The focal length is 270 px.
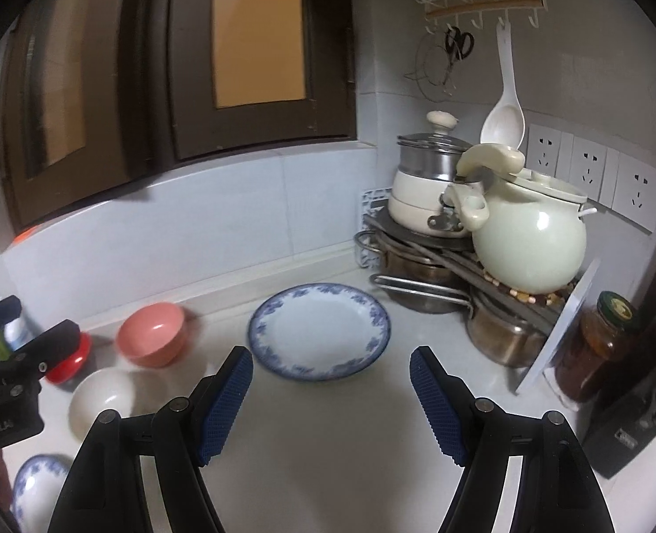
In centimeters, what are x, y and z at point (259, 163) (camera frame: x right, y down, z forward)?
(-10.7, -16.2, 39.8)

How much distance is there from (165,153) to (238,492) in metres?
0.49

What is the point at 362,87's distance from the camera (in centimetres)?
44.5

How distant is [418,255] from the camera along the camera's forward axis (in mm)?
390

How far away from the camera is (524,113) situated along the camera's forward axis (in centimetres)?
30.5

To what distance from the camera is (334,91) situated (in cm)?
45.0

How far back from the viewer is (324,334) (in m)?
0.41

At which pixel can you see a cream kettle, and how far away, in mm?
(533, 241), 214 mm

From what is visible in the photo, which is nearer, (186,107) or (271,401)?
(271,401)

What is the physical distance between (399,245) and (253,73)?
398 millimetres

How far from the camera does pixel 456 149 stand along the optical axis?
0.33 meters

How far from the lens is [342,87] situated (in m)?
0.45

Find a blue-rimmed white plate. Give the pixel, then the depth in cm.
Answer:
[319, 330], 41.7 cm

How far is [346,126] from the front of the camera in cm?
49.5

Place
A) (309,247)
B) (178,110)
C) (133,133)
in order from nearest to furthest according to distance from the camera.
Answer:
(133,133), (178,110), (309,247)

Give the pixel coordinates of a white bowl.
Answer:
(102, 400)

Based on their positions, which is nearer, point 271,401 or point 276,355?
point 271,401

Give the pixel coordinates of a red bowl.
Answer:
[69,361]

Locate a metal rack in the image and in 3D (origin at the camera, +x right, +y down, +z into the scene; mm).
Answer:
[438,255], at (152, -17, 354)

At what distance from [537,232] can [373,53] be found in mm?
414

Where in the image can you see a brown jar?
(601,347)

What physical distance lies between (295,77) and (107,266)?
47.3cm

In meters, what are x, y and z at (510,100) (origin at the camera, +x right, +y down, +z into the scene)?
(0.242, -0.224, 0.252)
